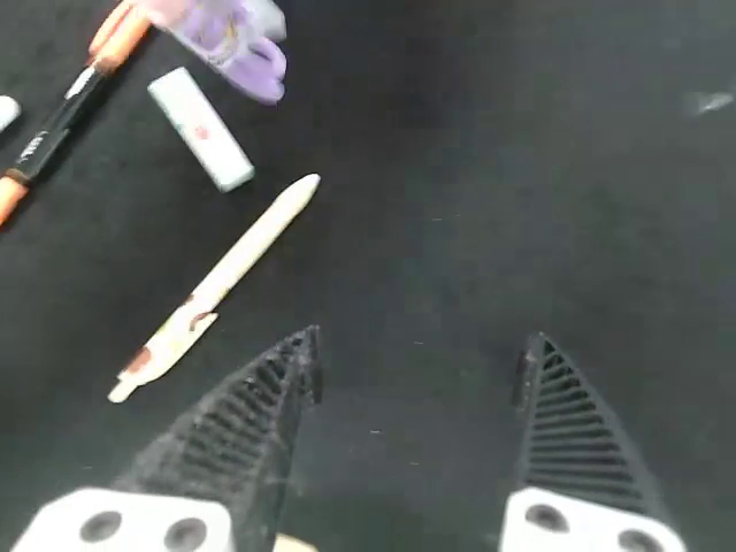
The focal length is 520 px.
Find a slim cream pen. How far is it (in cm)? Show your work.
Pixel: (220, 282)
Opposite edges: (117, 402), (318, 176)
Span in the image = √((318 - 117)² + (402 - 176)²) = 302 px
Actual span ≈ 14.6 cm
Depth = focal length · actual span / span in the image = 520 · 14.6 / 302 = 25.1 cm
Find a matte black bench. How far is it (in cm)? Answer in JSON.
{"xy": [552, 173], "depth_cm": 30.3}
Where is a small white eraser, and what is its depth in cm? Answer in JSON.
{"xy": [198, 143], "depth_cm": 25.6}
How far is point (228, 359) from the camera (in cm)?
25.4
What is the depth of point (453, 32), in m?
0.299
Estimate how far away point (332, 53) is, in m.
0.283
